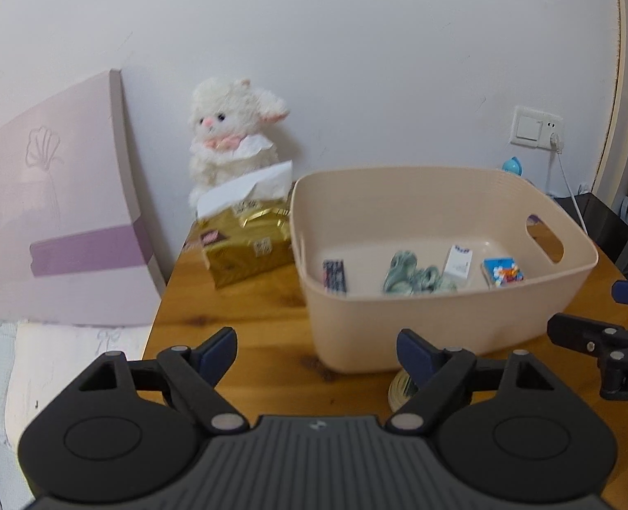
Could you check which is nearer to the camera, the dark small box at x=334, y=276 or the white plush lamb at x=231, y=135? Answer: The dark small box.
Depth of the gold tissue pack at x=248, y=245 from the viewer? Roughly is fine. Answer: 358 millimetres.
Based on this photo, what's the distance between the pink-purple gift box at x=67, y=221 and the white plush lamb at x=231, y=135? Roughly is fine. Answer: 412 millimetres.
